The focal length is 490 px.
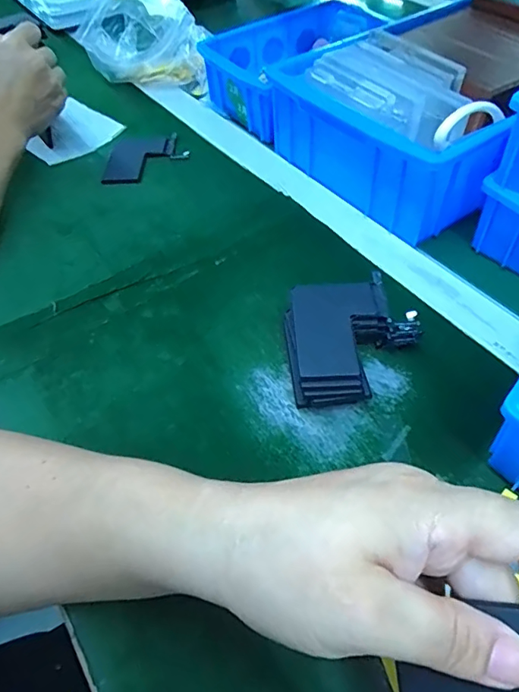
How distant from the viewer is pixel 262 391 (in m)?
0.322

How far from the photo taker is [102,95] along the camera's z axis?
0.599 meters

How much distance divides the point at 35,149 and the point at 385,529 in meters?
0.507

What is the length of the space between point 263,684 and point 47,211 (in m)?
0.410

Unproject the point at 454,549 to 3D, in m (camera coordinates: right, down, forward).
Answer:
(0.060, 0.062, 0.152)

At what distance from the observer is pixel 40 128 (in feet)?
1.552

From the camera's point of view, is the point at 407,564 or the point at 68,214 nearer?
the point at 407,564

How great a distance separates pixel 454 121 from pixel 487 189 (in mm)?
67

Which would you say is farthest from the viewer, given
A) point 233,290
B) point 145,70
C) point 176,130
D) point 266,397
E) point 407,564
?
point 145,70

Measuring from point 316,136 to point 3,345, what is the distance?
31.0cm

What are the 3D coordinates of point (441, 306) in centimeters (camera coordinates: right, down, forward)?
(13.2, -2.9, 36.2)

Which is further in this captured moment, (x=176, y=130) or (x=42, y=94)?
(x=176, y=130)

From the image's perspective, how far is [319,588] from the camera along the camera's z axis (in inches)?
5.61

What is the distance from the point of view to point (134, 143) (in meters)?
0.524

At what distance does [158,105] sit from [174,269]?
30.6 centimetres

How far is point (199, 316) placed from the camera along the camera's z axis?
365 millimetres

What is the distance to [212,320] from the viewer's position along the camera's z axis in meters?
0.361

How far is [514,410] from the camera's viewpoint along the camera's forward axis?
238 millimetres

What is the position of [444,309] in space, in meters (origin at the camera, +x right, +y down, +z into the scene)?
(0.134, -0.027, 0.361)

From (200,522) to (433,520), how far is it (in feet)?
0.247

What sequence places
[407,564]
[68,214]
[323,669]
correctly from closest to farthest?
[407,564]
[323,669]
[68,214]

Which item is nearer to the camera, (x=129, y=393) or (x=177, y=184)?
(x=129, y=393)

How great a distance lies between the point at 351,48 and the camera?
464mm
